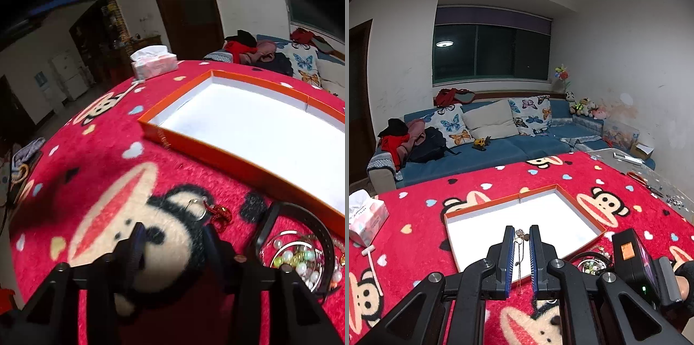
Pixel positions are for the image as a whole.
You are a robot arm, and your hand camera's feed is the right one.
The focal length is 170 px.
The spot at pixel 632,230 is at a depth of 16 cm.
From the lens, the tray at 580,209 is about 39 cm away.
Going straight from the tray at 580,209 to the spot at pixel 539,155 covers 119 cm.
